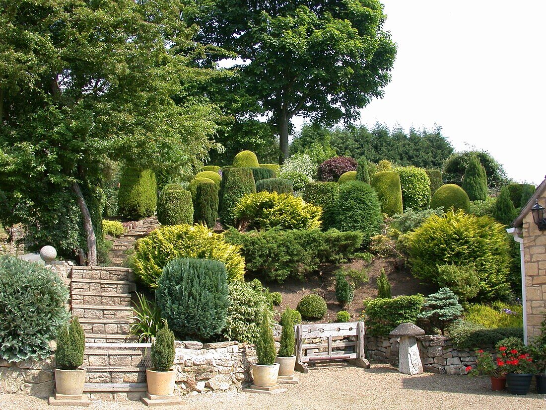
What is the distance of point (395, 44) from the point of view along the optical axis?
32.5 m

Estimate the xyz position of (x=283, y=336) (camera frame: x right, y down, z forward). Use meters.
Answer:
(0.21, 2.52, 11.04)

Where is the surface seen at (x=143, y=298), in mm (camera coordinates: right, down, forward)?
(-2589, 1868, 11477)

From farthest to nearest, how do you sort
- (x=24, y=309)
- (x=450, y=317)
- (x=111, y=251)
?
(x=111, y=251)
(x=450, y=317)
(x=24, y=309)

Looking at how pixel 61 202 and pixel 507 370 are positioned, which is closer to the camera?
pixel 507 370

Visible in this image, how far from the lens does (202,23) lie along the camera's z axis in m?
30.1

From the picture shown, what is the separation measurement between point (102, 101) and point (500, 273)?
35.4 feet

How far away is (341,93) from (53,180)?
73.1 ft

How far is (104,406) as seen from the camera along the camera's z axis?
29.5 feet

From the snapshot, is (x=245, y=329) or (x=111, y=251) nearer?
(x=245, y=329)

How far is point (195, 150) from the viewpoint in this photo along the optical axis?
56.5 feet

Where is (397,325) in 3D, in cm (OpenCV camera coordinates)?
(278, 270, 1283)

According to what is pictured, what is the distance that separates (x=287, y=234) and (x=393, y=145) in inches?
1047

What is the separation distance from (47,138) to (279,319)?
6.95 metres

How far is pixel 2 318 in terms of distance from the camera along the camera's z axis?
30.7 ft

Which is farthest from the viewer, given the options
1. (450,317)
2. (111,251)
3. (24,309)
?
(111,251)

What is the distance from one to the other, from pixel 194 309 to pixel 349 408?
3.25 m

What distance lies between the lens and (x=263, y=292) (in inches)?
547

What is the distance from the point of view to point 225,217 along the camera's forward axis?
19.2 metres

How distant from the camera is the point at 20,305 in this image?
30.9 feet

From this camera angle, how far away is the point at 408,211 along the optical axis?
63.6 feet

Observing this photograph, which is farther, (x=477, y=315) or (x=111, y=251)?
(x=111, y=251)

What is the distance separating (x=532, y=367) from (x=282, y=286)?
6916 millimetres
